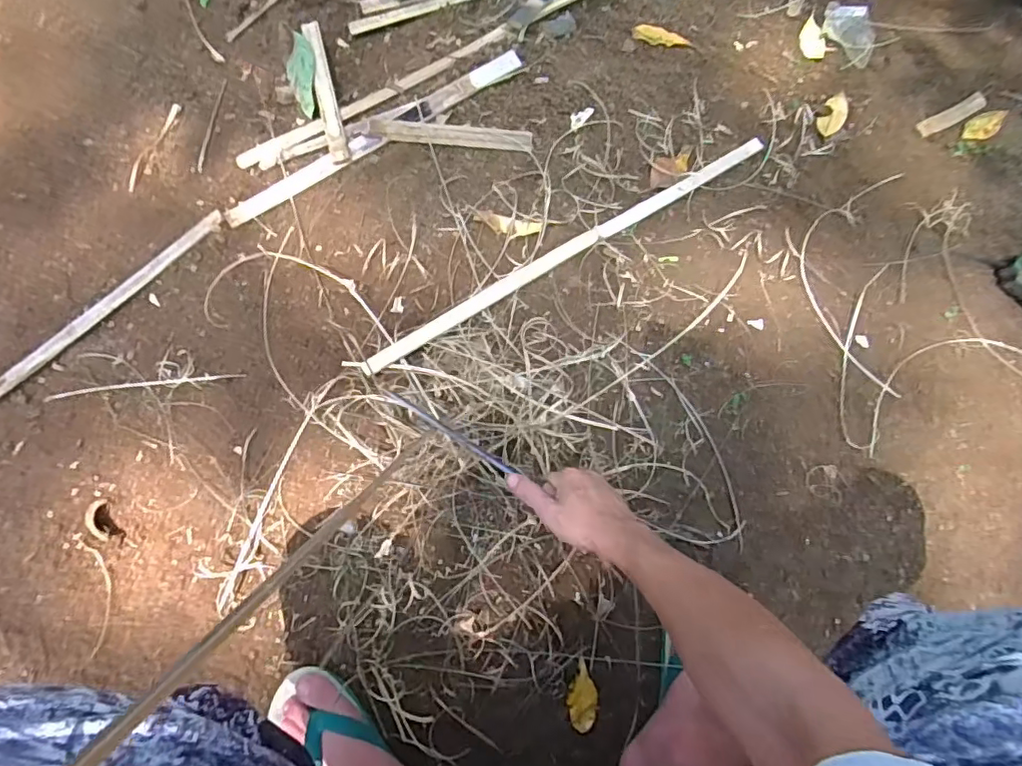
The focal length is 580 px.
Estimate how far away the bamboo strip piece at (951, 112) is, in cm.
97.4
